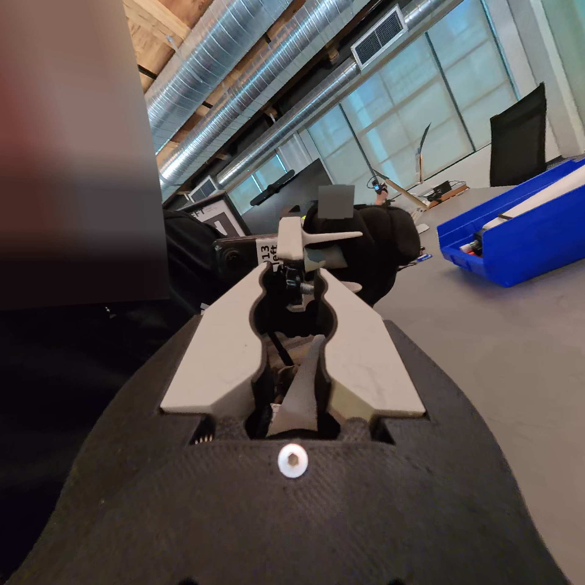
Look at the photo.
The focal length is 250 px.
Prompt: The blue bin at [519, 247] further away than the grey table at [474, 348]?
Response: Yes

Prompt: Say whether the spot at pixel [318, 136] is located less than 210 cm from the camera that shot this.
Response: No

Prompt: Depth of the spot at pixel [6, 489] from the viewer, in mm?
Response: ~171 mm

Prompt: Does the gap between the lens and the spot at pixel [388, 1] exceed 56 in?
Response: Yes

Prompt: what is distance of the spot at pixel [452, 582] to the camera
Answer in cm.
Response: ~4 cm

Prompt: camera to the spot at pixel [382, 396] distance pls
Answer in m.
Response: ~0.07 m

